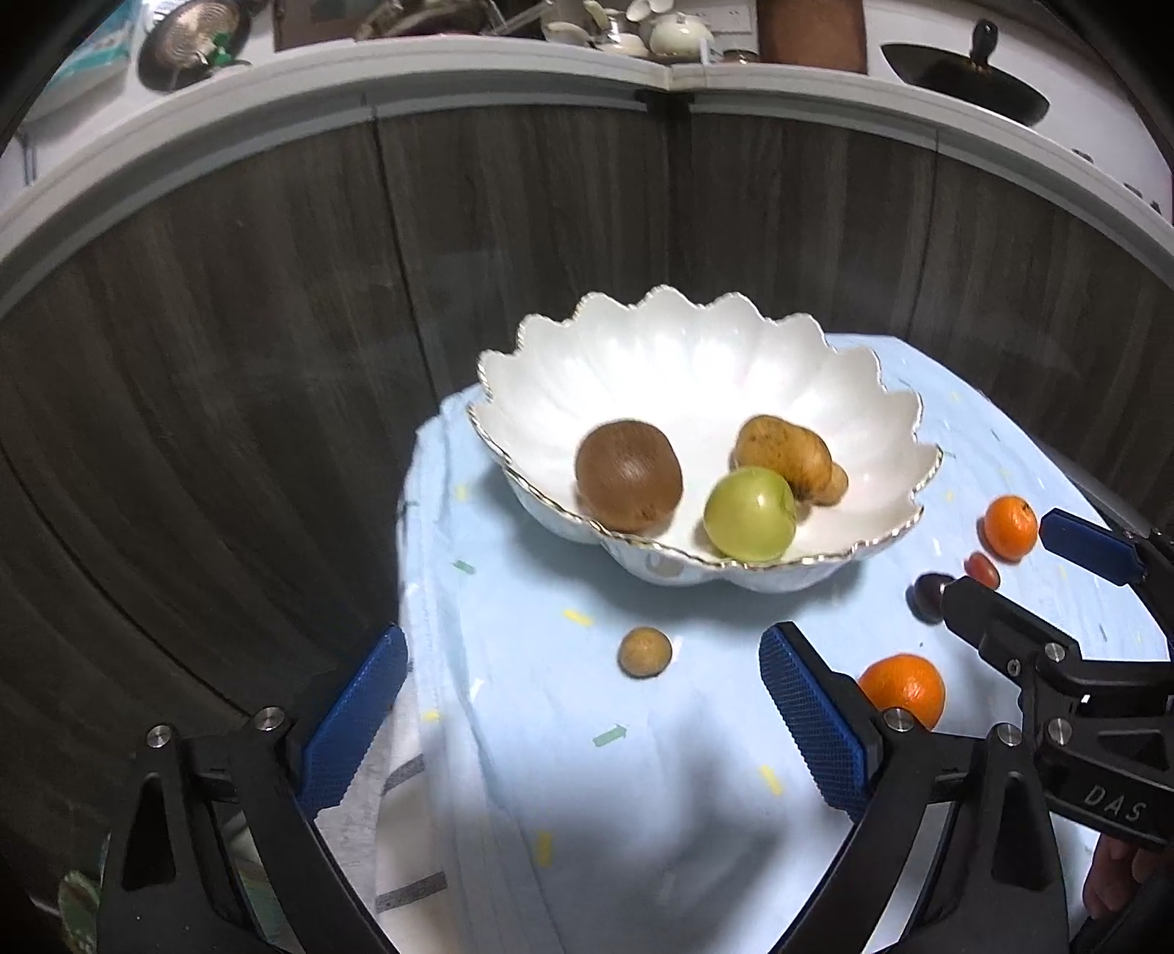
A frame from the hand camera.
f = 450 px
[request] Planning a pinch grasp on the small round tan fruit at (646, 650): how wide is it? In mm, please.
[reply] ~23mm.
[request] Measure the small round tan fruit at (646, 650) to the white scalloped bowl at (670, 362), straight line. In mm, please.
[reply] ~248mm.
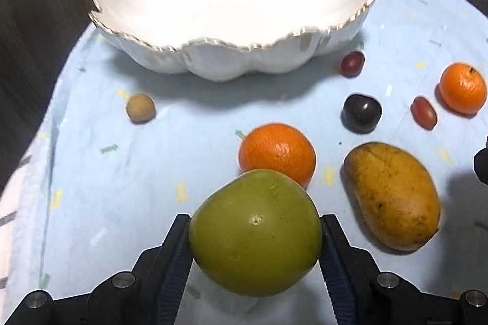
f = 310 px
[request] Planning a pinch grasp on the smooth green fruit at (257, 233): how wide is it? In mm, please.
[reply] ~43mm.
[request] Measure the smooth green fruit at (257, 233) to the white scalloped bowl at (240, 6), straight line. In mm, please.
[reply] ~322mm.
